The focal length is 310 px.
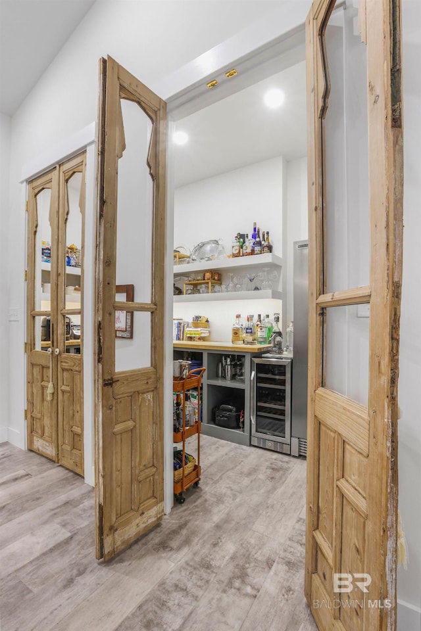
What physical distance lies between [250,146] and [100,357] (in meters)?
3.13

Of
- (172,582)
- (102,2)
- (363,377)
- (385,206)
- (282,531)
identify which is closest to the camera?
(385,206)

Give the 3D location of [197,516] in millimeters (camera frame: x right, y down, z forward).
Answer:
(-84, 1245, 1908)

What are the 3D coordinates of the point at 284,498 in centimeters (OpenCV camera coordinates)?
(51, 125, 211)

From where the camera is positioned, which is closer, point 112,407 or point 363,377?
point 363,377

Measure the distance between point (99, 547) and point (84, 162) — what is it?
2.58m

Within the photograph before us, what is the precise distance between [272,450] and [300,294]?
149 centimetres

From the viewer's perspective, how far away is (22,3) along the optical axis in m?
2.29

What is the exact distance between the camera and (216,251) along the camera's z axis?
4160mm

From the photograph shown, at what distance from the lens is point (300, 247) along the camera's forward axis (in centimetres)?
277

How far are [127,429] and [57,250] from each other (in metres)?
1.74

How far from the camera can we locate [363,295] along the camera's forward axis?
2.93ft

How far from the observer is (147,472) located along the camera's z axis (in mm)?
1783

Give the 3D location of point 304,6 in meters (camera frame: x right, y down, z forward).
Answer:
(0.41, -1.37, 1.36)

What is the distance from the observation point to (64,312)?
8.38 feet

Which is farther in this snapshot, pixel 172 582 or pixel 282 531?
pixel 282 531

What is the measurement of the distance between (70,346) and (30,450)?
118 cm

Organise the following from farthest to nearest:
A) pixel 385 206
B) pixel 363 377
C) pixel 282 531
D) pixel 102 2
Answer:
pixel 102 2, pixel 282 531, pixel 363 377, pixel 385 206

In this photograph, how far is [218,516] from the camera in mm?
1904

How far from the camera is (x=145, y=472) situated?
177 centimetres

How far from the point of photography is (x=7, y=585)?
1410mm

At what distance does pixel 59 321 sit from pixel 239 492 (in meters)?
1.96

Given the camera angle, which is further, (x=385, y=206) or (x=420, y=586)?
(x=420, y=586)
